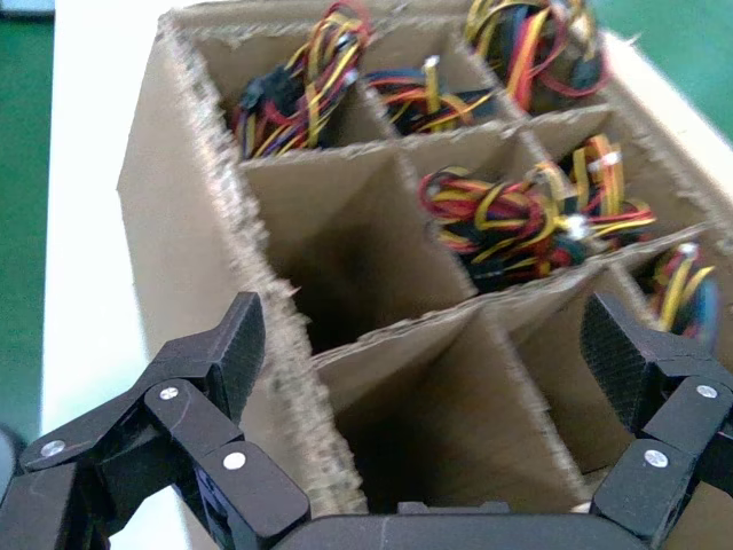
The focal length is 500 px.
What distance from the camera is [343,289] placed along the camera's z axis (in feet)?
1.120

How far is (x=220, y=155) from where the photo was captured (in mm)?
220

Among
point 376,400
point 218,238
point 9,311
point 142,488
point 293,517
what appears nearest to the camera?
point 293,517

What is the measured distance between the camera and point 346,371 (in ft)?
0.678

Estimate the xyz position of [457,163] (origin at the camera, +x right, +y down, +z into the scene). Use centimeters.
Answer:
(5.2, -6.4, 28.5)

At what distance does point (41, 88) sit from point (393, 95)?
58.15 inches

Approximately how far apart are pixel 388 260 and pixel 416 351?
0.071m

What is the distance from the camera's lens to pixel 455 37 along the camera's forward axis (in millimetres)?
322

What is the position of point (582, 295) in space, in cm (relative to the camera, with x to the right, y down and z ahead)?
(11.3, 1.0, 25.6)

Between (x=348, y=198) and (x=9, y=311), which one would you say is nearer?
(x=348, y=198)

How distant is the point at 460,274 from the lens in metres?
0.224

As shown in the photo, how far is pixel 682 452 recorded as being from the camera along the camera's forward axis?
7.8 centimetres

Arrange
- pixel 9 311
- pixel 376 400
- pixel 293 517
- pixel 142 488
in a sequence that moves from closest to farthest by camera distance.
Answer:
pixel 293 517 < pixel 142 488 < pixel 376 400 < pixel 9 311

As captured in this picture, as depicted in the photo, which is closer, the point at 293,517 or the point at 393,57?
the point at 293,517

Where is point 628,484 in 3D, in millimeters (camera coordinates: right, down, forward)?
(39, 31, 72)

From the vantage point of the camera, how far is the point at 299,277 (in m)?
0.319

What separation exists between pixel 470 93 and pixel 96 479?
258 millimetres

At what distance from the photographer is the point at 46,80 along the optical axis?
140.7 cm

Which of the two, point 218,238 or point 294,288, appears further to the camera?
point 294,288

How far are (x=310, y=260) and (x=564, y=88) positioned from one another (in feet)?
0.650

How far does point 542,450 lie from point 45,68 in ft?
5.570

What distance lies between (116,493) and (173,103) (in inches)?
7.79

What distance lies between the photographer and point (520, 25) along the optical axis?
1.018 feet
